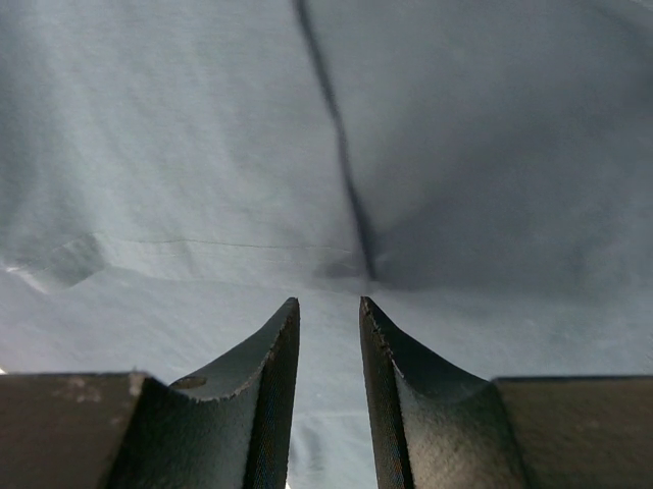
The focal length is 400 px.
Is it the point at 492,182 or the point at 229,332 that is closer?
the point at 492,182

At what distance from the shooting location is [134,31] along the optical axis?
0.405 feet

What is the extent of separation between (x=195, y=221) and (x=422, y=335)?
0.104 meters

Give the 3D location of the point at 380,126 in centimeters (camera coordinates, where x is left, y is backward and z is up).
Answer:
(-1.3, -11.3, 3.5)

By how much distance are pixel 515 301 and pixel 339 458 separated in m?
0.183

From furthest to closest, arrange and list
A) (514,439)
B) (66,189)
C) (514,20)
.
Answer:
(66,189) > (514,20) > (514,439)

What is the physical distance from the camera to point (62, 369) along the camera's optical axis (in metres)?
0.370

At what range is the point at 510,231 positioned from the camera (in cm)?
11.7

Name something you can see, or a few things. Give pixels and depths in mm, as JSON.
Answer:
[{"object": "little", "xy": [329, 303], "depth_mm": 167}, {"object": "shirt", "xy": [337, 153], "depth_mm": 123}]

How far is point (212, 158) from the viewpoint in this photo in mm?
143

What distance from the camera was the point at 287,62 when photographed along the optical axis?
0.111 metres

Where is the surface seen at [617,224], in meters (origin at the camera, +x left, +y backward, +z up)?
(-0.074, -0.104, 0.007)

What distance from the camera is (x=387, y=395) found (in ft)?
0.269

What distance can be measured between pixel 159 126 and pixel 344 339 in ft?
0.373

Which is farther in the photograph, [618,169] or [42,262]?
[42,262]

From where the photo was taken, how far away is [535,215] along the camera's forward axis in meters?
0.111

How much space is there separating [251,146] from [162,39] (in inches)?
1.60

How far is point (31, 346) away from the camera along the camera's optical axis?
0.366m
